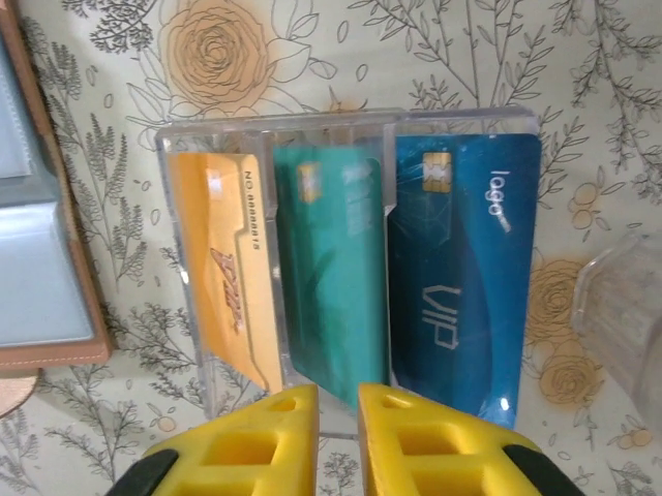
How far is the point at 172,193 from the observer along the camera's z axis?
162 mm

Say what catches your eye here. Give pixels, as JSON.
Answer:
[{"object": "clear plastic box", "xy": [341, 119]}]

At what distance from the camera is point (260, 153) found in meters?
0.114

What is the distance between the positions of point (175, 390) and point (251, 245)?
109 millimetres

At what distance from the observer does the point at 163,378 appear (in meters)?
0.193

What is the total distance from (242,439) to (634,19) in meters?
0.184

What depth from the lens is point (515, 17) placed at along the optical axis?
144 millimetres

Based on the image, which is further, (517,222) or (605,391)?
(605,391)

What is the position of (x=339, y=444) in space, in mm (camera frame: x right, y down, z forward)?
(3, 99, 202)

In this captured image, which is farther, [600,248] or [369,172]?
[600,248]

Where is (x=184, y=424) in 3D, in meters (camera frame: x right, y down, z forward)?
(-0.075, 0.089, 0.201)

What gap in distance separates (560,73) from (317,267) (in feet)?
0.381

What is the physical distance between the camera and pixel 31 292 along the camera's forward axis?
0.557 feet

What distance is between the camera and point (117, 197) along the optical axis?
0.549ft

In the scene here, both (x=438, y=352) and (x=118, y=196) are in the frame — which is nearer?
(x=438, y=352)

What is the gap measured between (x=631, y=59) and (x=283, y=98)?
130 millimetres

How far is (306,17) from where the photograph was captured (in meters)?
0.145

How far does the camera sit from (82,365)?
0.192m
